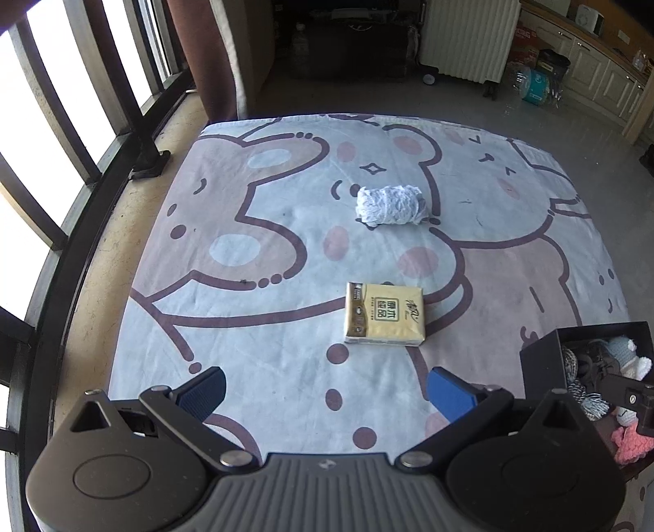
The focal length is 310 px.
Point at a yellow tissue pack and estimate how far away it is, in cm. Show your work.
Location: (380, 313)
Edge pixels: (345, 312), (424, 316)
Size in pixels = sqrt((424 - 345)**2 + (316 - 312)**2) = 79 px
True size ~ 7.4 cm
Depth = focal length * true size / size in pixels = 310 * 7.4 / 79 = 29.0 cm
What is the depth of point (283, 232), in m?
0.352
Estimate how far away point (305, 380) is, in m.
0.275
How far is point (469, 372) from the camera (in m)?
0.272
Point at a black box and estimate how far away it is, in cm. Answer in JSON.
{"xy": [541, 359], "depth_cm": 23.7}
